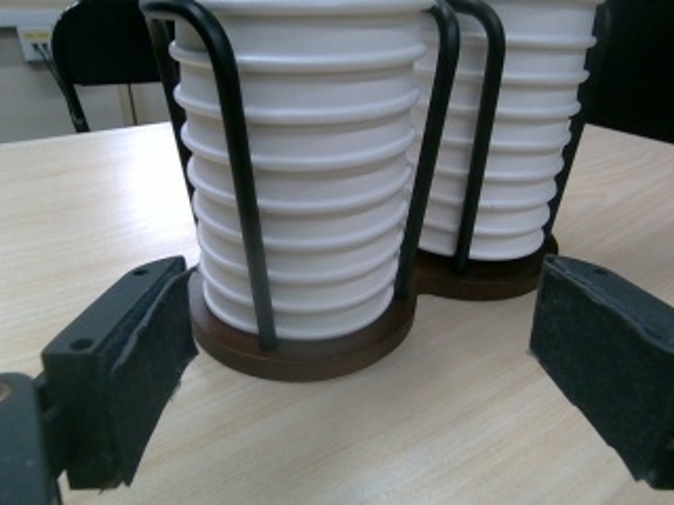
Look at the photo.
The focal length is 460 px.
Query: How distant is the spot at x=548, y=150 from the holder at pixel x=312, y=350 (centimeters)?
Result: That's roughly 13.4cm.
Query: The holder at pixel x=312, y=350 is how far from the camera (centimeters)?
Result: Its depth is about 17.6cm.
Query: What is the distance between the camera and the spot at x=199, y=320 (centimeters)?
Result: Its depth is about 19.0cm.
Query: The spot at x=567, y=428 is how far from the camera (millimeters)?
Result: It's about 165mm away.
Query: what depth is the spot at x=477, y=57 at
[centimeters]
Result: The spot at x=477, y=57 sits about 18.3cm away.
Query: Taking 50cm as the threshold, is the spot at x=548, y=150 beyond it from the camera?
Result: No
